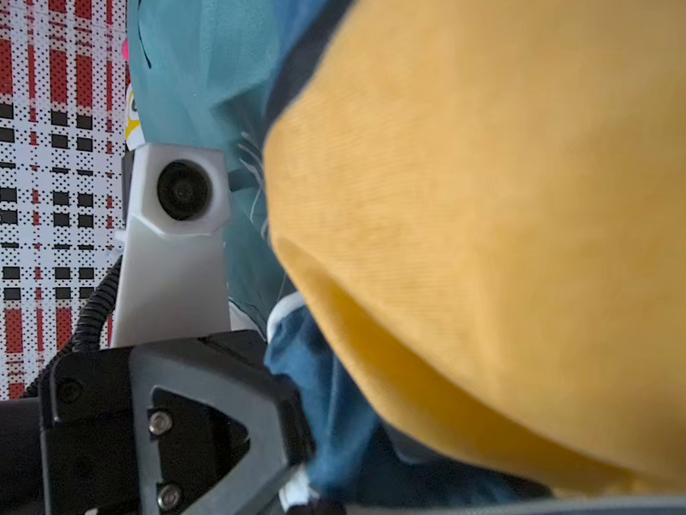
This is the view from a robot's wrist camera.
Measure the straight-line distance from the spot at <100, 153> to the spot at <129, 369>. Give it in centimetres.
=> 64.8
Measure the straight-line distance from the spot at <171, 195> to the spot at <262, 504>. Give it in centimetres.
=> 11.2
Measure the straight-line distance from the spot at <547, 166> to the spot at <221, 392>. Give it in centimetres.
=> 9.3
